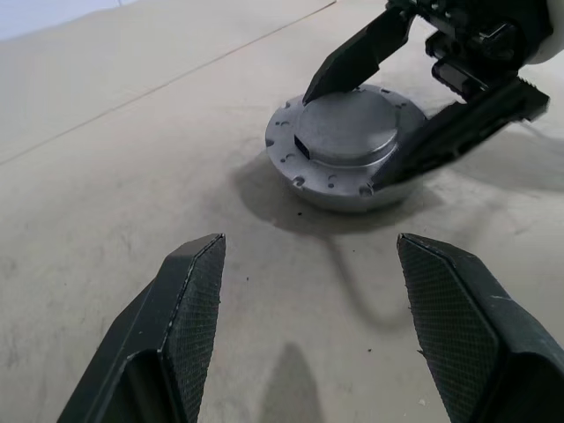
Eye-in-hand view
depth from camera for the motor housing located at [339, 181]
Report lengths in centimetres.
Approximately 17.3cm.

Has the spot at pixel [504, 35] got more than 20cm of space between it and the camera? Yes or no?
No.

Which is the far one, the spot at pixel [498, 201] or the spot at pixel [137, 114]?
The spot at pixel [137, 114].

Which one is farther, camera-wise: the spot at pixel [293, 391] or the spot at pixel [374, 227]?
The spot at pixel [374, 227].

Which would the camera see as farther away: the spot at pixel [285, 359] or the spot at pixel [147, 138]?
The spot at pixel [147, 138].

